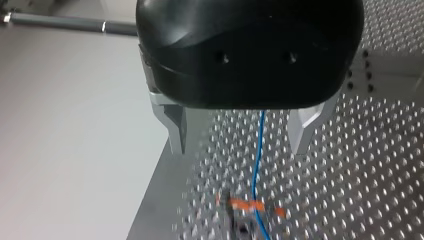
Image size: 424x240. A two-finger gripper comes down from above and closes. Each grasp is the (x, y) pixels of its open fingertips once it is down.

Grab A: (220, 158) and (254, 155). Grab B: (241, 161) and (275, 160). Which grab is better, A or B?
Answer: B

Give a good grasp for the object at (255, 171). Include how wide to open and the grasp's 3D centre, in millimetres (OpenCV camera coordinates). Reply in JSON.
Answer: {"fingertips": [[246, 158], [269, 161]], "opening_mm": 29, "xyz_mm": [57, 44, 401]}

